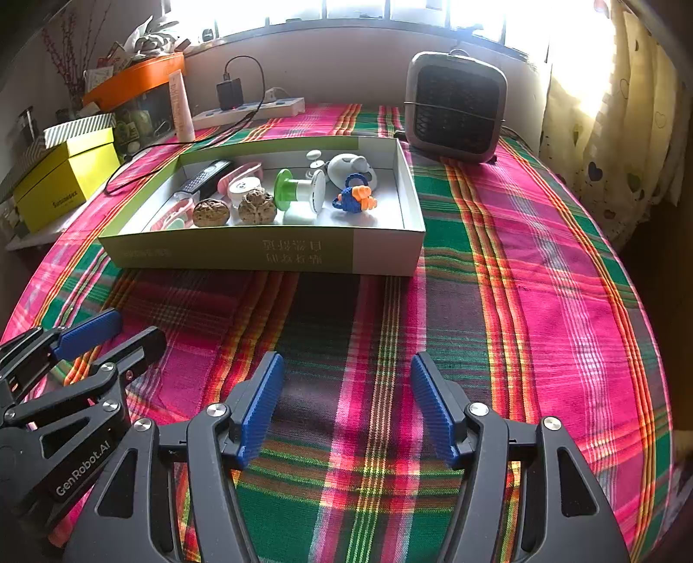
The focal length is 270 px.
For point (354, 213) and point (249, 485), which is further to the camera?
point (354, 213)

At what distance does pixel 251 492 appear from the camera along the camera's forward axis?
3.32 inches

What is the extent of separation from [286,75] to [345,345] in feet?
2.070

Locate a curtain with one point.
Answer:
(615, 109)

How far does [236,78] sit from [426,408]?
2.390 feet

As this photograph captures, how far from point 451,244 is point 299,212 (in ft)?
0.380

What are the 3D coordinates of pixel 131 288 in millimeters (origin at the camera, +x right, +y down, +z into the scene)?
(-162, -2, 155)

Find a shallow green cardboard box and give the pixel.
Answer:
(216, 254)

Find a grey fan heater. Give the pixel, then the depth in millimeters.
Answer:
[455,105], 222 millimeters

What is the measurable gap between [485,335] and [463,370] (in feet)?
0.087

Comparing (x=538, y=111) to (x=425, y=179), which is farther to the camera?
(x=538, y=111)

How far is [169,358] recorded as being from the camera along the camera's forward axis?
4.85 inches

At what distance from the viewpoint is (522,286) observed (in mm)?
153

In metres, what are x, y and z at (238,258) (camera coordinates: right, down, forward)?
(-0.064, -0.020, 0.151)

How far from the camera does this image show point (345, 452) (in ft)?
0.321

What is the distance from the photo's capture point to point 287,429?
0.341ft

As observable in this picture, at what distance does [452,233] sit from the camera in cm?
18.5

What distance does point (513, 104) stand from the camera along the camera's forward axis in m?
0.420

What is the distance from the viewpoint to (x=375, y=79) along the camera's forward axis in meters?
0.450

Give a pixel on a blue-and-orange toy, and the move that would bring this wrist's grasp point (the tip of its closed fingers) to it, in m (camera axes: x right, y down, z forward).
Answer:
(356, 200), offset (0.007, -0.101, 0.056)

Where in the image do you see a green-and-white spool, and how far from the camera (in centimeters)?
(298,191), 17.9 centimeters

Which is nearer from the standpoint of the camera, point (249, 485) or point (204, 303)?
point (249, 485)
